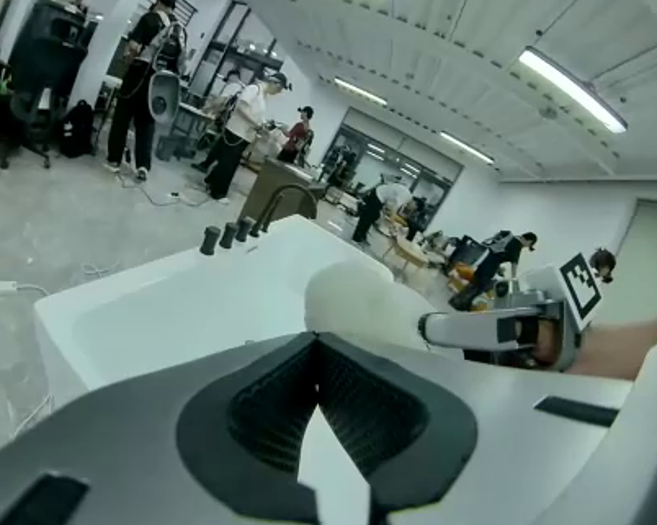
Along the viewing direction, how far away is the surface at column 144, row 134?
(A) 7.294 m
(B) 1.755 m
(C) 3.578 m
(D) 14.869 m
B
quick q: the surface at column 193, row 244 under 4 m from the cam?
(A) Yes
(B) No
A
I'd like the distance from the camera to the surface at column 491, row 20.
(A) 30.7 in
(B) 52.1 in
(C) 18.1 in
B
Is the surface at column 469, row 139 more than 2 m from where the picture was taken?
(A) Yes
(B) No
A
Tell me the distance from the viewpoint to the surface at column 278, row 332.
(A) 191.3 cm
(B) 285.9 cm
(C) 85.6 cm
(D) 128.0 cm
D
